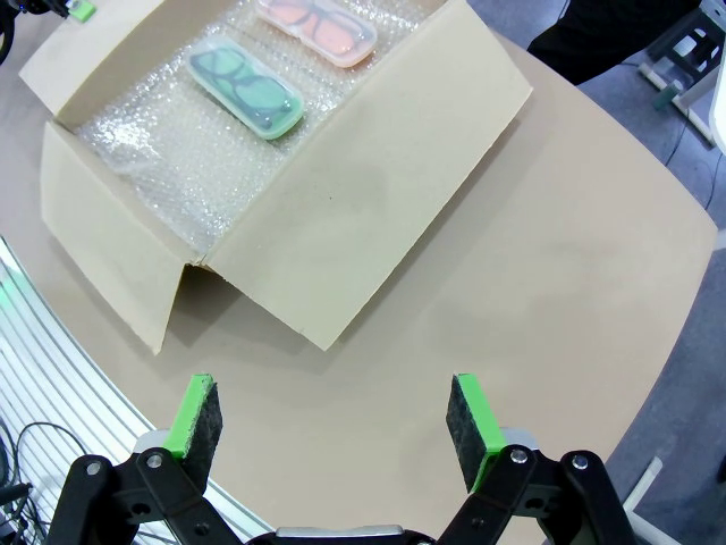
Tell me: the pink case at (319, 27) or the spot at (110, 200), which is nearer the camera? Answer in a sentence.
When the pink case at (319, 27) and the spot at (110, 200) are compared by distance to the camera, the closer is the spot at (110, 200).

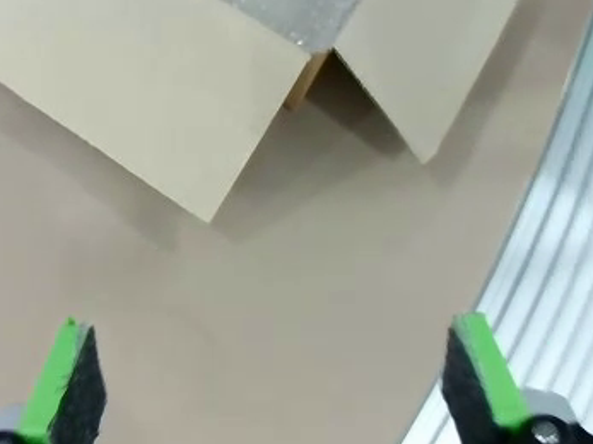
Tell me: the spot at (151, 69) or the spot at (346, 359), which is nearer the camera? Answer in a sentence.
When the spot at (151, 69) and the spot at (346, 359) are compared by distance to the camera, the closer is the spot at (151, 69).

